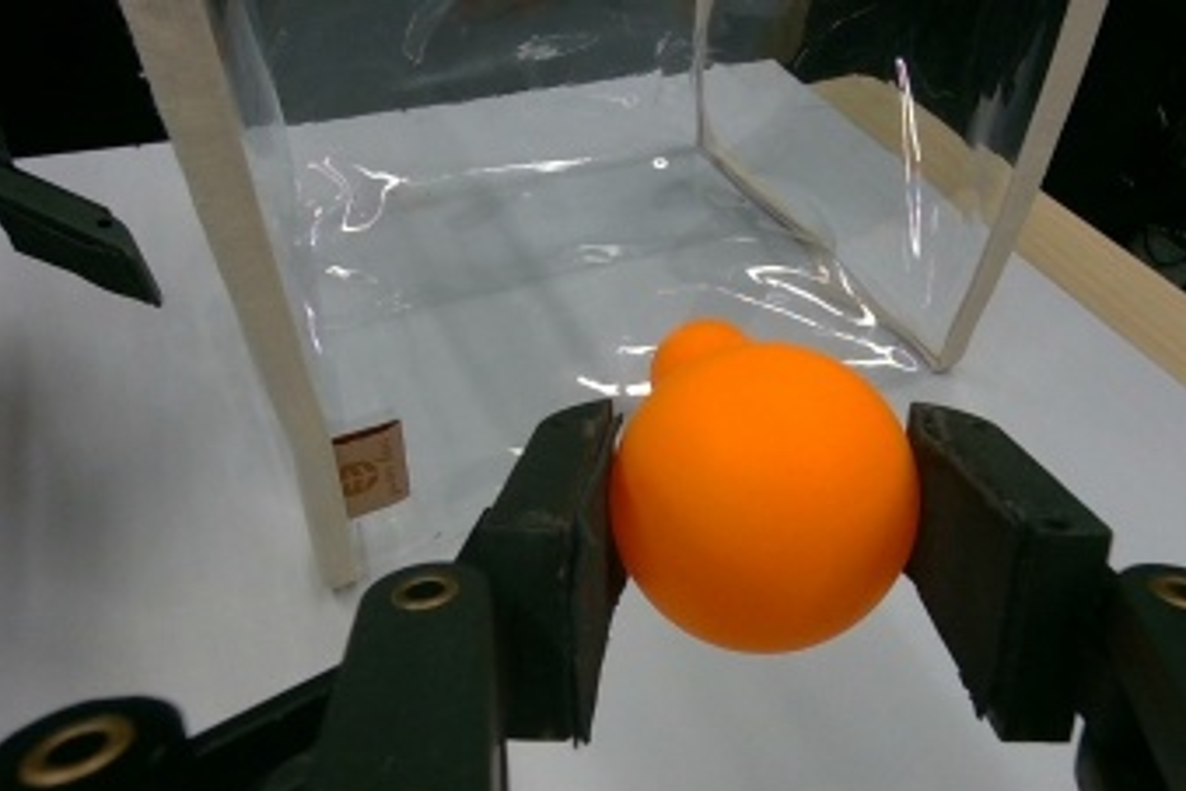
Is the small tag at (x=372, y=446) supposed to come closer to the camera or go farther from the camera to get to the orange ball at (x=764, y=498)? closer
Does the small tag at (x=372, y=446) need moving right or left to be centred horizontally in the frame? right
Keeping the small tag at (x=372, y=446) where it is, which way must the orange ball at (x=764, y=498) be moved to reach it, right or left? left
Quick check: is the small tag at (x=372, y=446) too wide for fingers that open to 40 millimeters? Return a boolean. false
